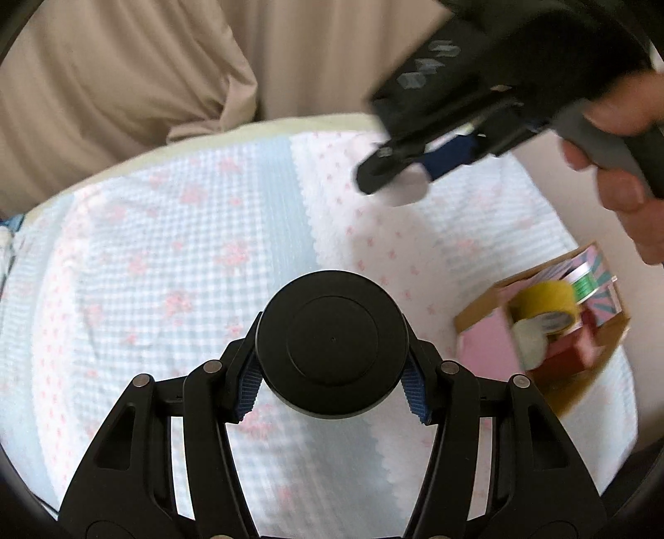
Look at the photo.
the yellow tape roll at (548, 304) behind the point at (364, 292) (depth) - 15.1 centimeters.
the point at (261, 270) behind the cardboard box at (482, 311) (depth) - 9.5 centimeters.
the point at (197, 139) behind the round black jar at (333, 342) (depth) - 45.7 centimeters.
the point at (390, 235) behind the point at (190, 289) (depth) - 6.7 centimeters.
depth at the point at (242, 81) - 44.1 centimeters.
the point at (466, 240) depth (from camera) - 40.1 centimeters.
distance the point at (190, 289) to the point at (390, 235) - 32.0 centimeters.
